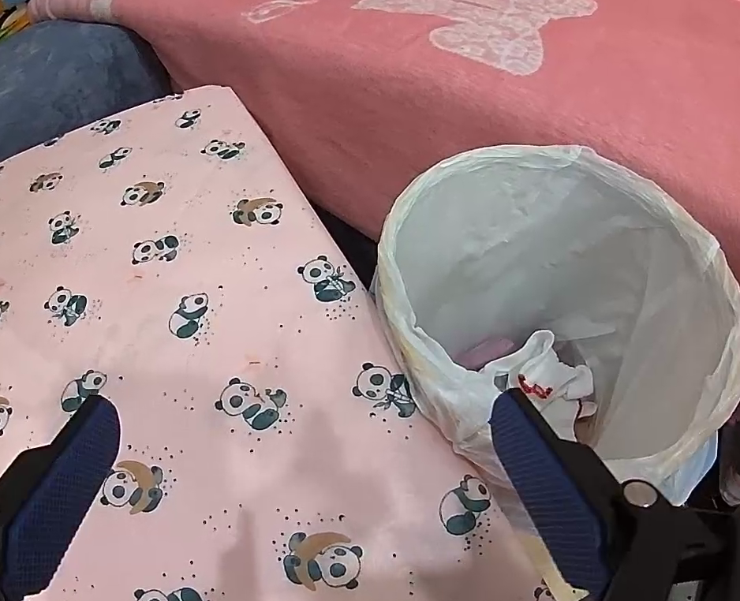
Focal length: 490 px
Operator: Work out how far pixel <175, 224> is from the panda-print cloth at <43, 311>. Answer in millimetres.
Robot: approx 113 mm
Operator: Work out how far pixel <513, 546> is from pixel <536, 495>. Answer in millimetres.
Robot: approx 129 mm
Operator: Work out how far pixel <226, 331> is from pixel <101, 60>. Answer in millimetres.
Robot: approx 593 mm
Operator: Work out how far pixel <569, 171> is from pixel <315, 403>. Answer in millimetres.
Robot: approx 251 mm
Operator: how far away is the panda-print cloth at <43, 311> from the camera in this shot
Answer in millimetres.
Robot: Its depth is about 273 mm.
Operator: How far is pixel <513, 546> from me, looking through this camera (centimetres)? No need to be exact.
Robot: Maybe 20 cm.
